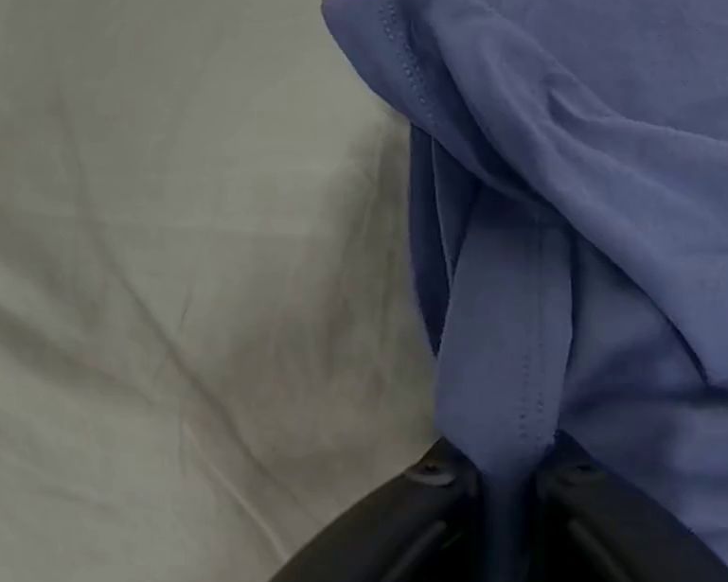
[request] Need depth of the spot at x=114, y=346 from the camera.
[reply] 0.153 m.
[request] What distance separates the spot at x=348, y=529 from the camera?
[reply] 0.080 m.
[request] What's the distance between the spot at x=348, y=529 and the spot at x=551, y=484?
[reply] 0.034 m.
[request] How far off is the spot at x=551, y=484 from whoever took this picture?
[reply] 0.085 m.
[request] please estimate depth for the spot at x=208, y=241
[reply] 0.161 m.
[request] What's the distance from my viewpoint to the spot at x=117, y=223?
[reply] 0.168 m.
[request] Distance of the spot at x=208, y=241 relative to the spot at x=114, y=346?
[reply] 0.043 m.
